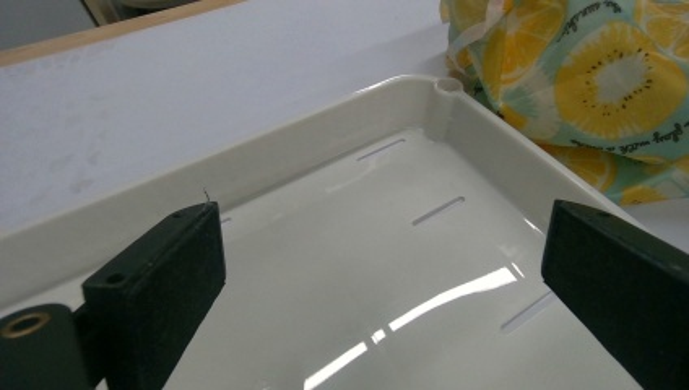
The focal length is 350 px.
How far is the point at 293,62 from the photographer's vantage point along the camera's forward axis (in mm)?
287

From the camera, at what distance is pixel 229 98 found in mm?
261

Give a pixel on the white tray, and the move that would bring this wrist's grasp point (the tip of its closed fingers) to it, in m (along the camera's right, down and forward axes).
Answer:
(423,106), offset (0.038, -0.062, 0.101)

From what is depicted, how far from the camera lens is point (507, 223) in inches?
7.17

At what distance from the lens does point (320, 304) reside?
0.161 meters

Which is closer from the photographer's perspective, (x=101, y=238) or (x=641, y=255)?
(x=641, y=255)

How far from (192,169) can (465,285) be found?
0.142m

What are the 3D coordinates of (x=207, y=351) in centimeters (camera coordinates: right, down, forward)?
(-5.9, 6.7, 15.0)

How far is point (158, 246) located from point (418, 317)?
118 mm

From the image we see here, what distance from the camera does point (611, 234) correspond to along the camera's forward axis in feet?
0.236

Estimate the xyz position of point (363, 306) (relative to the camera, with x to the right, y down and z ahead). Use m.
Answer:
(0.008, 0.050, 0.159)

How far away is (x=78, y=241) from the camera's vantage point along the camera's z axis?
16.4 centimetres

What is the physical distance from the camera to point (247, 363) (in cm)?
14.7

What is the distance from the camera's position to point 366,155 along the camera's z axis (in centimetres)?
21.6

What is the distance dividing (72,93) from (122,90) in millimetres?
40

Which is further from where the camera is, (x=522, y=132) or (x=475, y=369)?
(x=522, y=132)

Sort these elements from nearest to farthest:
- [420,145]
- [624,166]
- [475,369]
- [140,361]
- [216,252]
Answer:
[140,361]
[216,252]
[475,369]
[624,166]
[420,145]

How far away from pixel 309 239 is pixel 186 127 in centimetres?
13.1
